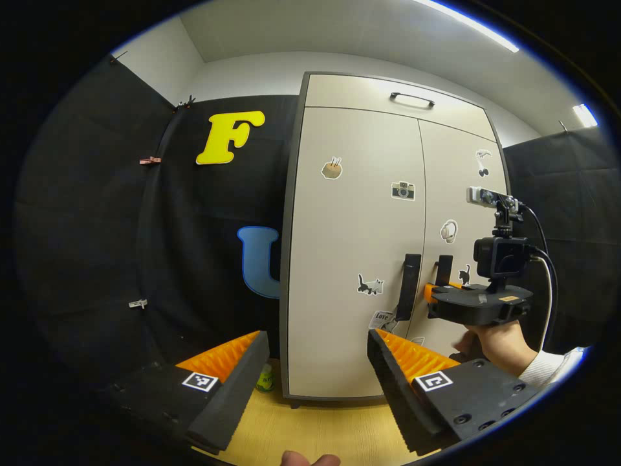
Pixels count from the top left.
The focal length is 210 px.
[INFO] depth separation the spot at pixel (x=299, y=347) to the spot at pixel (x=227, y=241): 0.398 meters
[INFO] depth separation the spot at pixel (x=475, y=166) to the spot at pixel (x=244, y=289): 0.440 meters
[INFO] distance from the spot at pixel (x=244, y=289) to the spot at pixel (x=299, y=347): 0.472 meters
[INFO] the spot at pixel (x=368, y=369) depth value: 0.385 meters
